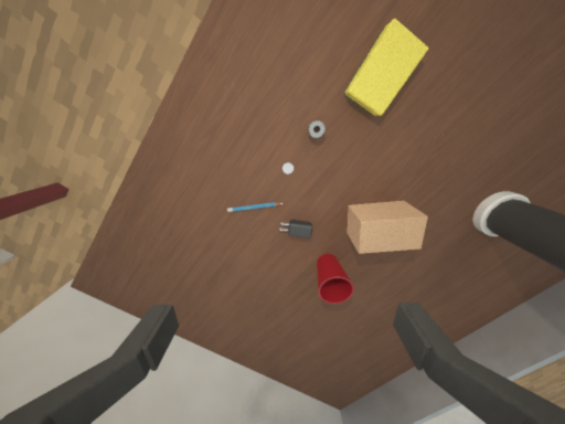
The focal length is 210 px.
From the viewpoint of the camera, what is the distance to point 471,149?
369mm

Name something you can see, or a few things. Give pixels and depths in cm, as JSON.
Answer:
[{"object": "coin", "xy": [288, 168], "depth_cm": 38.0}, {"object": "plug", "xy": [298, 229], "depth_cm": 40.5}, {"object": "sponge", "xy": [385, 69], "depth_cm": 29.6}, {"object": "pencil", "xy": [253, 207], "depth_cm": 40.6}, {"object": "box", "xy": [385, 226], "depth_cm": 34.7}, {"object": "gear", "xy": [311, 126], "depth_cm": 33.2}]

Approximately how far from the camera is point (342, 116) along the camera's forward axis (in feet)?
1.139

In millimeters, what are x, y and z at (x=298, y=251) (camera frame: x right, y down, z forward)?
(35, 86, 456)

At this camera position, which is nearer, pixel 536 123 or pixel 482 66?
pixel 482 66

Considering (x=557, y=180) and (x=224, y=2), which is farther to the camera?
(x=557, y=180)

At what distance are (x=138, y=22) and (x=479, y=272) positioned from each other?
144.1cm

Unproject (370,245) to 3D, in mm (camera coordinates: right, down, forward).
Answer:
(153, 59, 362)

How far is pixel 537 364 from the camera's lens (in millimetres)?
452

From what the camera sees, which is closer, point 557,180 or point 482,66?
point 482,66

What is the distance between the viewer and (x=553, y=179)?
39.1cm

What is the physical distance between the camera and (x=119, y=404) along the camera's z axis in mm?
408

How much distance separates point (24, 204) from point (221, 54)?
126.8 centimetres

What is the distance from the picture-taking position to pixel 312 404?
2.211 feet

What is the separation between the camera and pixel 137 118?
99.8 cm

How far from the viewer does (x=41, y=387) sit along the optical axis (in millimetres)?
365

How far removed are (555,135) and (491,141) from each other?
107mm

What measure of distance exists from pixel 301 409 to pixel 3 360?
70.3 centimetres
